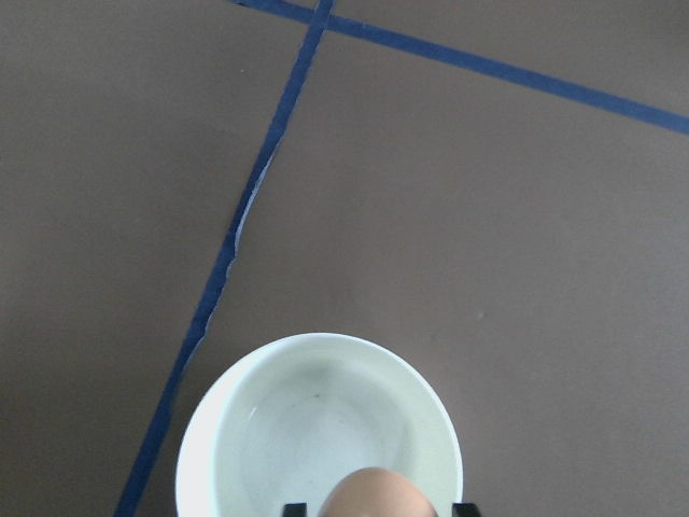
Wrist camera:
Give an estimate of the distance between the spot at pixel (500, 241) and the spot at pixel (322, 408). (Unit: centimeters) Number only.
13.0
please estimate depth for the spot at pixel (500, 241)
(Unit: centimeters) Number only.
27.2
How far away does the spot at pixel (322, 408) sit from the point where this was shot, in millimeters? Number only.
258
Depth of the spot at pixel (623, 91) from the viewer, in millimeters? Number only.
284
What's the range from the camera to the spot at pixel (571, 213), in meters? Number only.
0.274
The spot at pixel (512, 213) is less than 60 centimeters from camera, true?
yes
